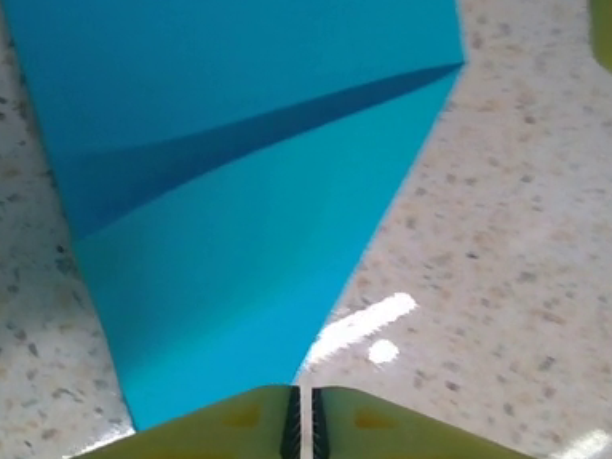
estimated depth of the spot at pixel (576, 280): 187mm.
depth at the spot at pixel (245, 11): 134mm.
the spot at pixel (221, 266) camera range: 141mm.
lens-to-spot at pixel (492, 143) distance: 167mm.
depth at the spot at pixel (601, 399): 200mm.
